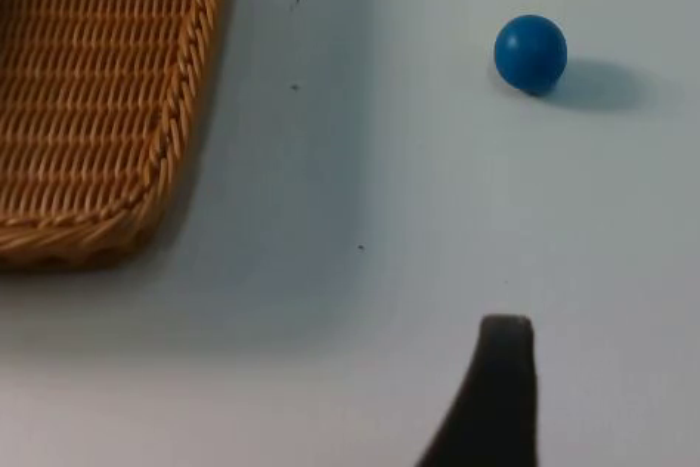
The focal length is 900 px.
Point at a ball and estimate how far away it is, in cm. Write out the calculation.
Position in the image: (530, 53)
Edge pixels: (496, 36), (564, 69)
Size in the image = √((564 − 496)² + (69 − 36)²) = 76 px
Real size ≈ 4.3 cm
Depth = focal length × real size / size in the image = 900 × 4.3 / 76 = 50.9 cm
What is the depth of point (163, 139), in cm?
45.8
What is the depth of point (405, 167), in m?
0.496
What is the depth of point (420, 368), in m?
0.418
